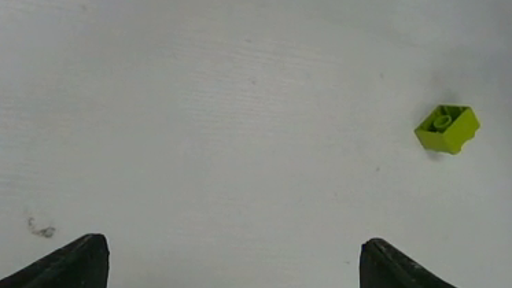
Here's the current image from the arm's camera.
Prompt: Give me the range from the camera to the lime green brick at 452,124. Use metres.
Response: Approximately 0.381 metres

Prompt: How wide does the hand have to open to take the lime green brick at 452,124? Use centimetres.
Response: Approximately 4.2 centimetres

